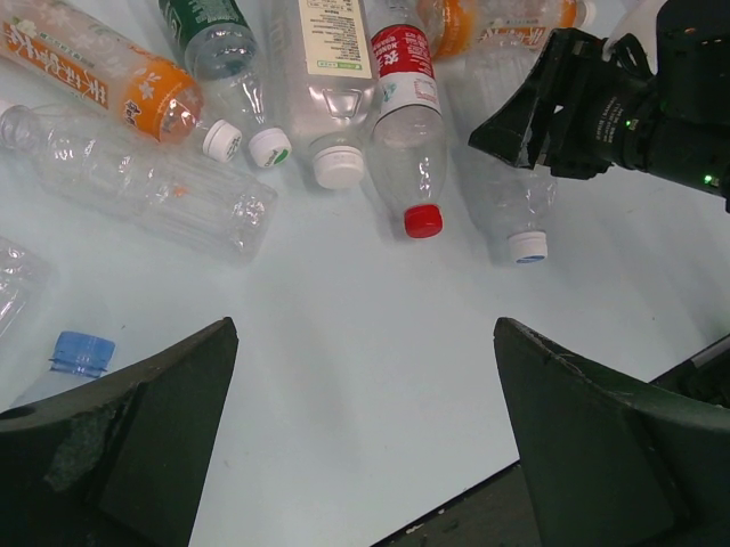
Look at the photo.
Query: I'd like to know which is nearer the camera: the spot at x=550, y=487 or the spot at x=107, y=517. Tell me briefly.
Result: The spot at x=107, y=517.
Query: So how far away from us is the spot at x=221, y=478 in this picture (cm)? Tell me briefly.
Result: About 30.9 centimetres.
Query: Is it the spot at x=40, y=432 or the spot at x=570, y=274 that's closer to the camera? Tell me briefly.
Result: the spot at x=40, y=432
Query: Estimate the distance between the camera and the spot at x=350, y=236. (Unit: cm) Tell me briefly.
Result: Close to 38.9 centimetres.
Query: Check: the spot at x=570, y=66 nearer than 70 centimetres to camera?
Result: yes
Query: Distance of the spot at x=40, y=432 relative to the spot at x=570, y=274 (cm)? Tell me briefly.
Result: ~45.2 centimetres
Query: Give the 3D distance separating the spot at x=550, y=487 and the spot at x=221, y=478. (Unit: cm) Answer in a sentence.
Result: They're about 26.9 centimetres apart.
